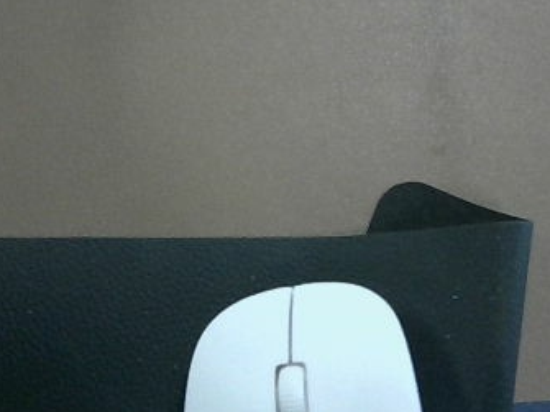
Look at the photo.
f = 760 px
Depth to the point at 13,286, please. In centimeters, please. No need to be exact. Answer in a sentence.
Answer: In camera coordinates, the point at 13,286 has a depth of 20 centimeters.
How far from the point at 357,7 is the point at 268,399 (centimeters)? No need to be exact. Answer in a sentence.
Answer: In the real scene, the point at 268,399 and the point at 357,7 are separated by 11 centimeters, point to point.
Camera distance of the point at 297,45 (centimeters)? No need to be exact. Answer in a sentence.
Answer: The point at 297,45 appears at a camera distance of 22 centimeters.
